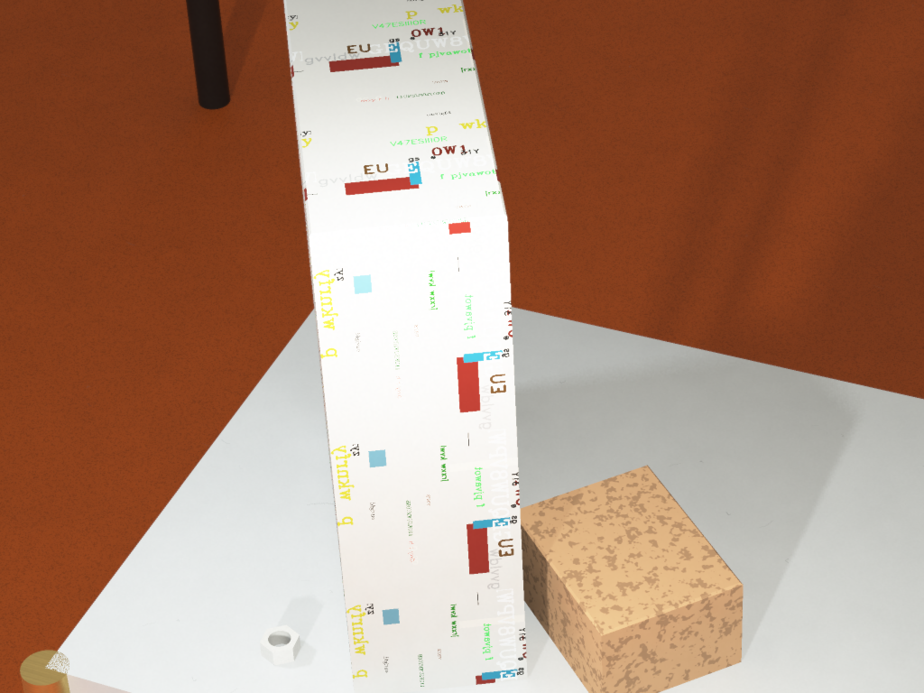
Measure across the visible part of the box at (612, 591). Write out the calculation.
Real size ≈ 7.4 cm
Opposite edges: (537, 618), (719, 554)
Size in the image = sqrt((719 - 537)^2 + (618 - 554)^2) = 193 px
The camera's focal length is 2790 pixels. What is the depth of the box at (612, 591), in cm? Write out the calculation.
Distance from the camera = focal length * real size / size in the image = 2790 * 7.4 / 193 = 107.0 cm
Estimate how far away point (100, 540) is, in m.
2.00
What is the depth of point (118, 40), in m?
2.54
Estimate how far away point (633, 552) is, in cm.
99.8
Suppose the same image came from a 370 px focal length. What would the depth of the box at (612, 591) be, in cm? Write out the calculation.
Distance from the camera = focal length * real size / size in the image = 370 * 7.4 / 193 = 14.2 cm
